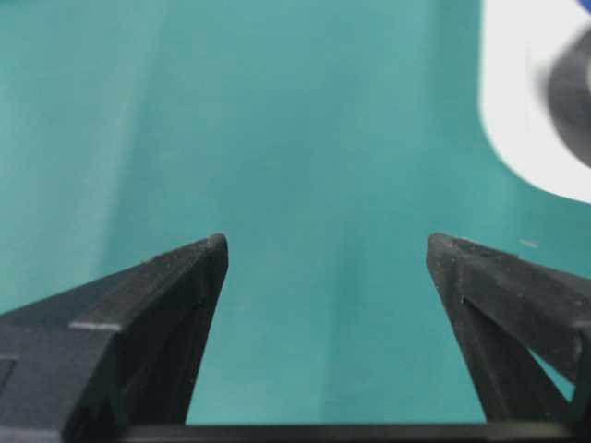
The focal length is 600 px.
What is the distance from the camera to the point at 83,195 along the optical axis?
9.47 inches

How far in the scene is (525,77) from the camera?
28.7 cm

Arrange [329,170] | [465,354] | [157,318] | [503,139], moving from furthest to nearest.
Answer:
1. [329,170]
2. [503,139]
3. [465,354]
4. [157,318]

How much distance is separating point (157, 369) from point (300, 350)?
12.4cm

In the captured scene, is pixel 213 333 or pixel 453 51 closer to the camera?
pixel 213 333

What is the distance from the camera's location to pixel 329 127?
0.27 meters

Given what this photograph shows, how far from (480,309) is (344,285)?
130mm

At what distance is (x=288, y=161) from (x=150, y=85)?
67 mm

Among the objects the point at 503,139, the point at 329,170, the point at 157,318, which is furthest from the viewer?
the point at 329,170

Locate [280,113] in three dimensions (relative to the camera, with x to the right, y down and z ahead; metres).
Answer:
(-0.005, -0.051, 0.263)

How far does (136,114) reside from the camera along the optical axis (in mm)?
252

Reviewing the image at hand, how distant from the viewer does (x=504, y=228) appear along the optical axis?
10.56 inches

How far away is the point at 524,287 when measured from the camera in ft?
0.34

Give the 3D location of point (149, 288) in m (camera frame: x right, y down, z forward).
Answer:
(-0.026, 0.010, 0.108)

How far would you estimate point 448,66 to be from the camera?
28.3 centimetres

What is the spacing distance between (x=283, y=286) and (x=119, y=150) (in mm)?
88

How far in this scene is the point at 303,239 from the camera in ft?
0.83

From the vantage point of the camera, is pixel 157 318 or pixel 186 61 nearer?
pixel 157 318

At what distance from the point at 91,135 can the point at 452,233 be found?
159 millimetres

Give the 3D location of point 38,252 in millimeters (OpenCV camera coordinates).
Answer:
(-98, 9, 232)

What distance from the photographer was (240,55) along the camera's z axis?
26.7cm

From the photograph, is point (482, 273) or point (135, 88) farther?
point (135, 88)

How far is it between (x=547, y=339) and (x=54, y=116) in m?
0.21
